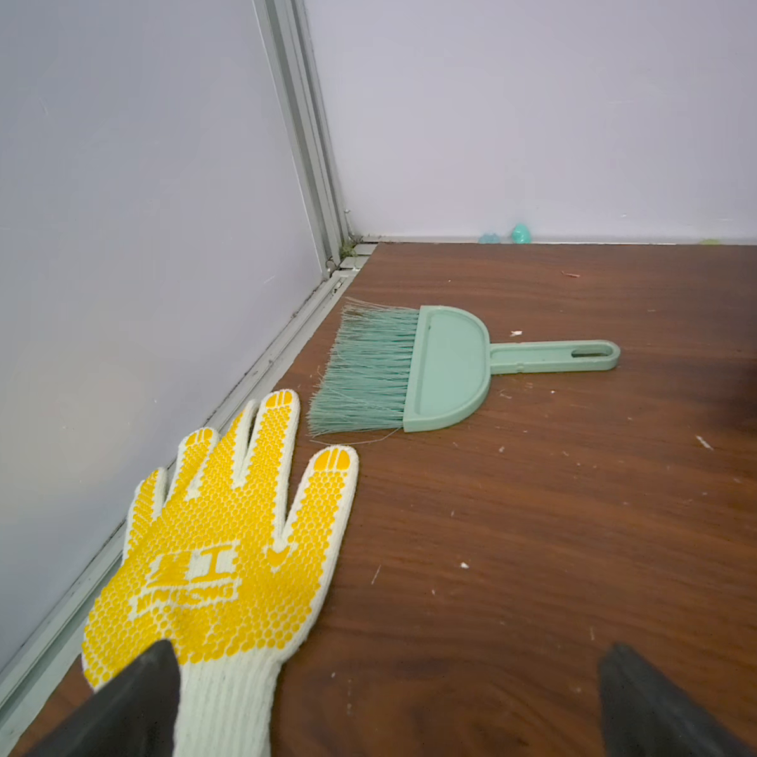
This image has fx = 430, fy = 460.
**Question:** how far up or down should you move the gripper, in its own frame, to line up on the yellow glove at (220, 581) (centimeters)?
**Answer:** You'd move 7.2 centimeters down.

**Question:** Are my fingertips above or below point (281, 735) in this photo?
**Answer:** In the photo, the fingertips are above point (281, 735).

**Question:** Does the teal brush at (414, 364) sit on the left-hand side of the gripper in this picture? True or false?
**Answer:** False

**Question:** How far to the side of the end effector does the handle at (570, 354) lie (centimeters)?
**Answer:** Maybe 12.6 centimeters right.

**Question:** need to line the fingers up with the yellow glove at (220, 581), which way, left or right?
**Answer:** For the yellow glove at (220, 581), it's left.

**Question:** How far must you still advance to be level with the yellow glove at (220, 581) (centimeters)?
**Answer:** Still 8.6 centimeters.

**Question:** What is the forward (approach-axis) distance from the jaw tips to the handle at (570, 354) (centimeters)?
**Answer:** The handle at (570, 354): 21.0 centimeters.

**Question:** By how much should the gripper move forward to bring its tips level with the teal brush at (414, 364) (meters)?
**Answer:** Roughly 0.212 meters ahead of the tips.

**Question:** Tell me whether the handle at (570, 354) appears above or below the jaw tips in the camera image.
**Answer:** In the camera image, the handle at (570, 354) is above the jaw tips.

